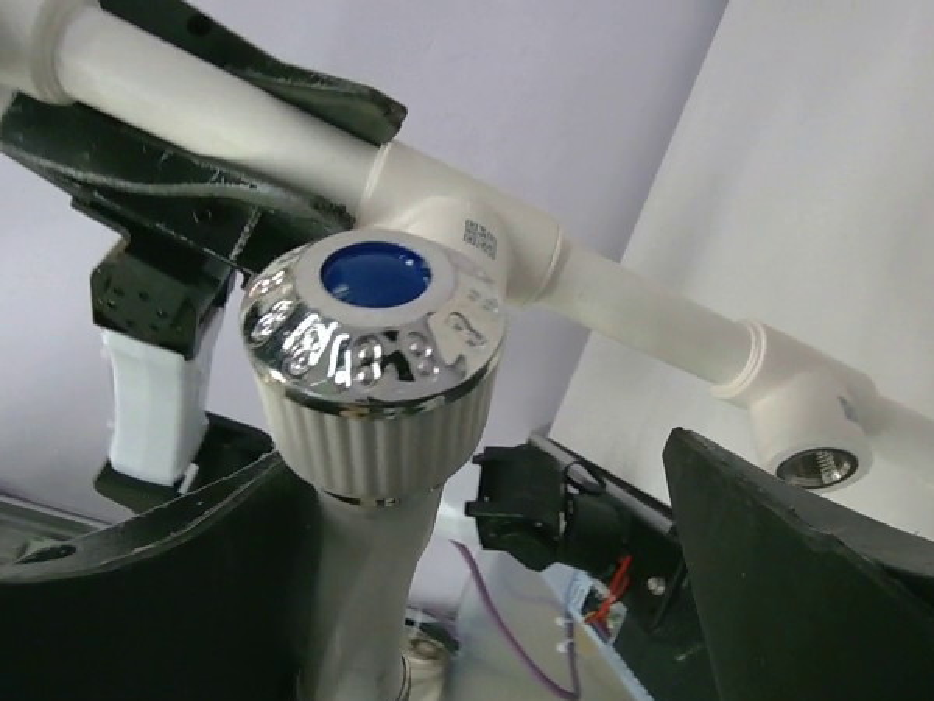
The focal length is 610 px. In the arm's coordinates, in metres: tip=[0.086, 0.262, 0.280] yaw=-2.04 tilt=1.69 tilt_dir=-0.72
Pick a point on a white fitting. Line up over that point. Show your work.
White fitting: pixel (36, 73)
Going straight down, the gripper lands: right of the image
Offset right in the image: about 0.005 m (measured parallel to the ground, though from here the point appears left of the landing spot)
Offset up in the image: about 0.076 m
Image right, in the arm's axes = (cos(yaw), sin(yaw)) = (cos(-2.04), sin(-2.04)) = (-0.452, -0.892)
Image up, in the arm's axes = (-sin(yaw), cos(yaw)) = (0.892, -0.452)
Move = offset right * image right + offset up * image up = 0.005 * (-0.452, -0.892) + 0.076 * (0.892, -0.452) = (0.066, -0.039) m
Goal = tip + move = (0.086, 0.262) + (0.066, -0.039) = (0.152, 0.223) m
Distance to move = sqrt(0.066^2 + (-0.039)^2) = 0.077 m
Already lined up (within 0.02 m)? 0.077 >= 0.02, so no
